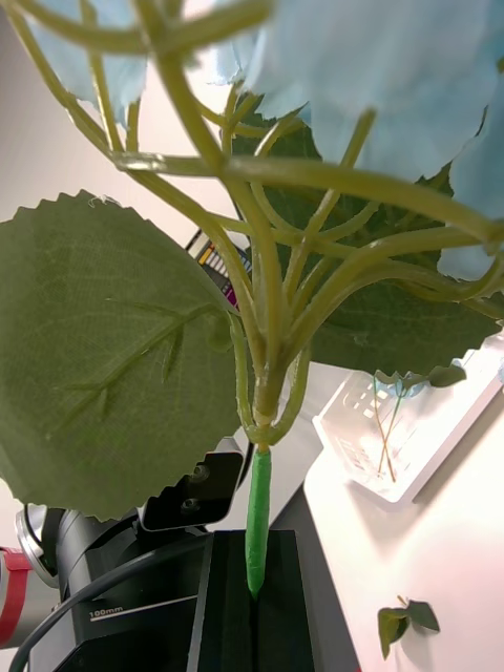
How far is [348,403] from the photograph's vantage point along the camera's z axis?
88.1cm

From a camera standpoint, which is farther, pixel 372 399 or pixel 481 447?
pixel 372 399

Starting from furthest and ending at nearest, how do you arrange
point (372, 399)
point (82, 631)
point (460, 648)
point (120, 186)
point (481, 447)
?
point (120, 186)
point (372, 399)
point (481, 447)
point (460, 648)
point (82, 631)

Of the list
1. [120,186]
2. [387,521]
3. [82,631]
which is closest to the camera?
[82,631]

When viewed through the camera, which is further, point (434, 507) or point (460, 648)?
point (434, 507)

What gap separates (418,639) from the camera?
52.3 centimetres

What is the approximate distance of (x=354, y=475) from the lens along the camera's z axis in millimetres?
677

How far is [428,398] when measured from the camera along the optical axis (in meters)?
0.762

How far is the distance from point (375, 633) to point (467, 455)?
0.292 meters

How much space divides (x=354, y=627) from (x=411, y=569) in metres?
0.135

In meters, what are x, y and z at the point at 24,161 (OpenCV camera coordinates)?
(-1.202, -0.956, 2.213)

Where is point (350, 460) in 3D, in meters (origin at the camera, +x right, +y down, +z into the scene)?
(0.186, 0.222, 0.742)

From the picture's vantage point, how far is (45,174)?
2.232 meters

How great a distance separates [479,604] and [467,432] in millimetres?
245

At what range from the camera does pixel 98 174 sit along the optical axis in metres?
2.230

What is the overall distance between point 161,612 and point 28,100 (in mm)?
2646

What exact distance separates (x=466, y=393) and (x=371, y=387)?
0.218 meters

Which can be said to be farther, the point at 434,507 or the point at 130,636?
the point at 434,507

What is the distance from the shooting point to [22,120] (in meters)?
2.168

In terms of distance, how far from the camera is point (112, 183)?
87.94 inches

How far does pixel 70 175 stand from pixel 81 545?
2409 millimetres

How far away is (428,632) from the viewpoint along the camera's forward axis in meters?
0.516

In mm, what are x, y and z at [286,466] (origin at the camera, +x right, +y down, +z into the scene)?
(246, 807, 2572)
